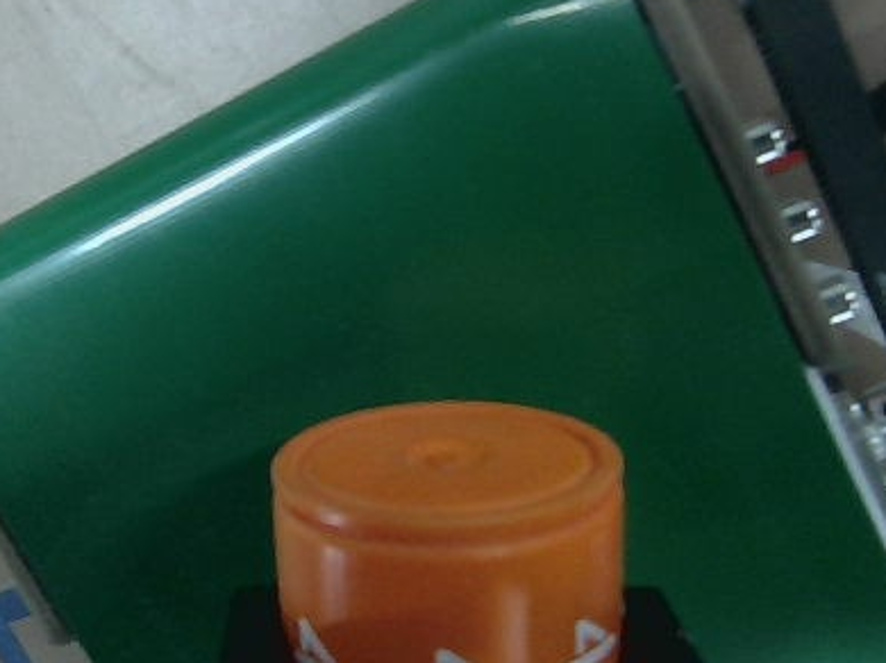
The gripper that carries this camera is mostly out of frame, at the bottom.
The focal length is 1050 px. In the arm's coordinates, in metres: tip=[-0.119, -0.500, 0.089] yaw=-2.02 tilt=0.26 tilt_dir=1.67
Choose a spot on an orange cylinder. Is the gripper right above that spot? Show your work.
Orange cylinder: at (450, 532)
Spot straight below the gripper: (444, 647)
Error right in the image ≈ 0.005 m
Error up in the image ≈ 0.036 m
Image right, in the arm's axes = (cos(yaw), sin(yaw)) = (cos(-2.02), sin(-2.02)) = (-0.434, -0.901)
Image up, in the arm's axes = (-sin(yaw), cos(yaw)) = (0.901, -0.434)
Move = error right × image right + error up × image up = 0.005 × (-0.434, -0.901) + 0.036 × (0.901, -0.434) = (0.030, -0.020) m
Target = tip + move = (-0.119, -0.500) + (0.030, -0.020) = (-0.089, -0.520) m
Distance to move = √(0.030² + (-0.020)²) = 0.036 m
Lined up (within 0.02 m)? 0.036 ≥ 0.02, so no
